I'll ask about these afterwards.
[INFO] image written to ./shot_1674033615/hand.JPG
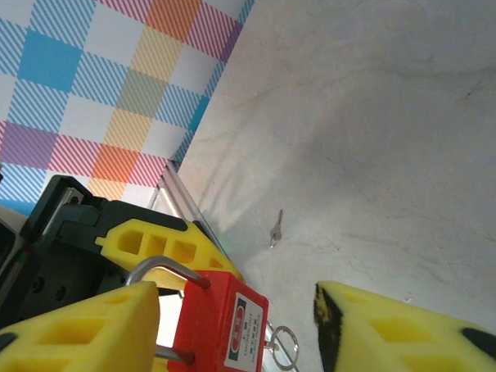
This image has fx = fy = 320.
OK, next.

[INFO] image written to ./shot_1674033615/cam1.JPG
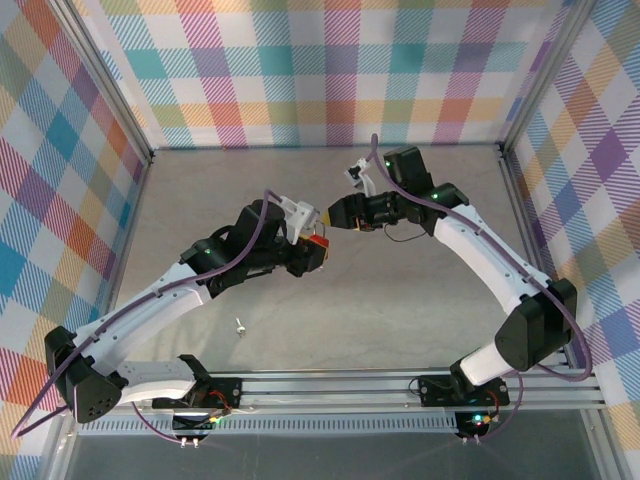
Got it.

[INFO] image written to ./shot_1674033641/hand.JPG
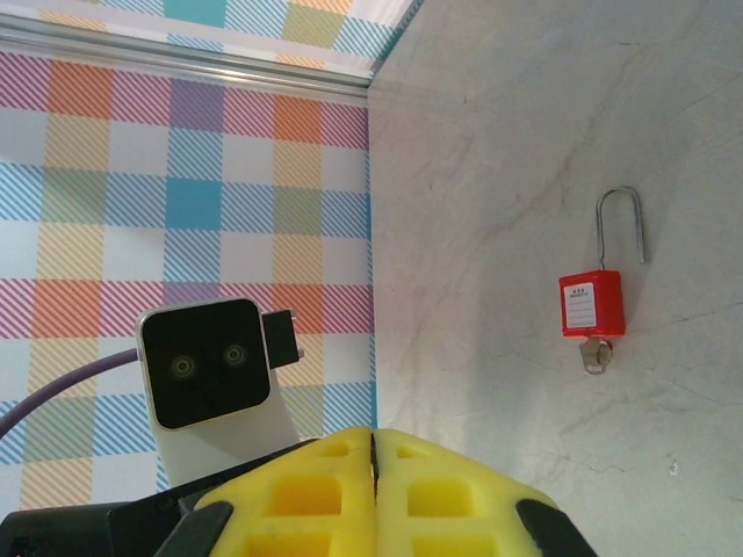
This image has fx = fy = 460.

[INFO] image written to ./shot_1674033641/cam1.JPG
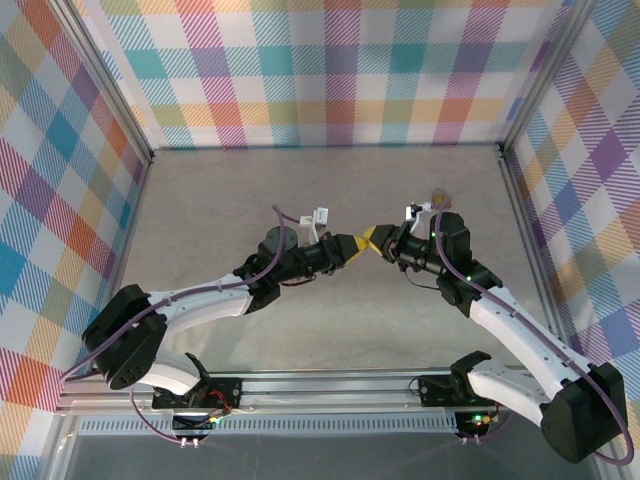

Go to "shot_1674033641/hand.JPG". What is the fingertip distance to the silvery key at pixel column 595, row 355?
About 281 millimeters.
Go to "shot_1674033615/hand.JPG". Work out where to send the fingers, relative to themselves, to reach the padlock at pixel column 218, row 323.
Approximately 6 millimeters left, 29 millimeters down and 15 millimeters forward.
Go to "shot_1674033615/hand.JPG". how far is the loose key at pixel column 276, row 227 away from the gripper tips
The loose key at pixel column 276, row 227 is 376 millimeters away.
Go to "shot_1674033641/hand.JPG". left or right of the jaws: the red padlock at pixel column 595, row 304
Right, that's it.
